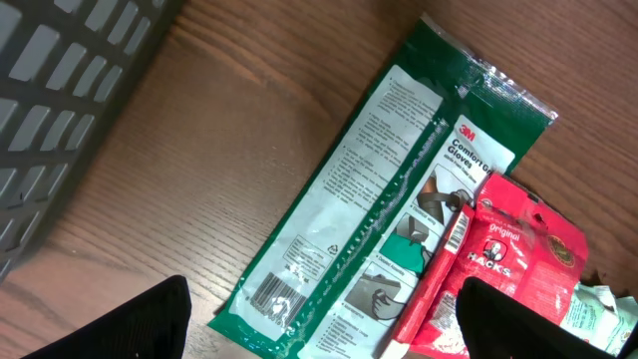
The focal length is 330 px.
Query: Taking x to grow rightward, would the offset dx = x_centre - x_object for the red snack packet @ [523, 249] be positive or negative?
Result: Negative
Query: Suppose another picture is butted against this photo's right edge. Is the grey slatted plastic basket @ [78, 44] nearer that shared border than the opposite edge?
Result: No
